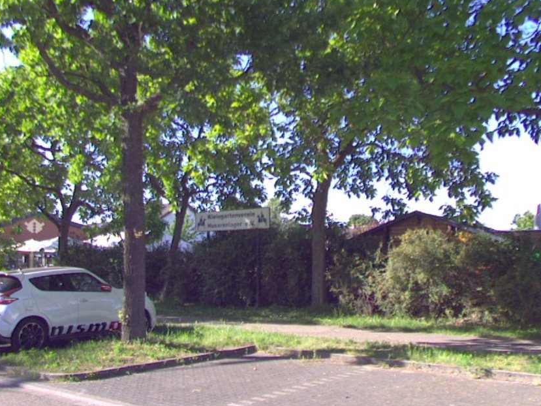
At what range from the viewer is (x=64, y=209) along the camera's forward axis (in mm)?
28157

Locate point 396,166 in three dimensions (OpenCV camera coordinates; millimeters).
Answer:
(4208, -1181, 22397)

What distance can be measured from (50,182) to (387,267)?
1322 centimetres

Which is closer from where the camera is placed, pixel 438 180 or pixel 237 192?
pixel 438 180

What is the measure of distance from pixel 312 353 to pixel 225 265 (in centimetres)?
845

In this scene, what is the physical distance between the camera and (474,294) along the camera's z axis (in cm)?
1560

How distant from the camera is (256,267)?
19.5 meters

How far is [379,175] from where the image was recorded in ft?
73.9

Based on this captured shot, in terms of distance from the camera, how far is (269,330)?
14.6 metres

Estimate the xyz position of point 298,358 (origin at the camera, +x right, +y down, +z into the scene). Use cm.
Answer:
(48, 258, 1100)

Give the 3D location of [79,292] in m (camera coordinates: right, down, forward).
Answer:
(-3.67, 1.67, 12.23)

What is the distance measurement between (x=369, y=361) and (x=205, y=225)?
36.2 ft

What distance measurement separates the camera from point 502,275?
15.6 metres

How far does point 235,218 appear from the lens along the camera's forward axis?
19.9 metres

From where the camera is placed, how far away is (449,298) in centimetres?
1614

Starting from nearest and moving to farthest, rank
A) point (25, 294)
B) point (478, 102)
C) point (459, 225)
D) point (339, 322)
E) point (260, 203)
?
1. point (25, 294)
2. point (478, 102)
3. point (339, 322)
4. point (459, 225)
5. point (260, 203)

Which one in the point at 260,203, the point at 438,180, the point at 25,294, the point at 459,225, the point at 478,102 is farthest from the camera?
the point at 260,203

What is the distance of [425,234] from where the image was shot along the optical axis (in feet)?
60.9

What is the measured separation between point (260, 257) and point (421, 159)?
5.31 meters

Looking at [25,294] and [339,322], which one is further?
[339,322]

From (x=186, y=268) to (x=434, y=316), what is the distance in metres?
8.38

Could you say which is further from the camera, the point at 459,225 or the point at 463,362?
the point at 459,225

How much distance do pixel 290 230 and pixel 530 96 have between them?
31.9 feet
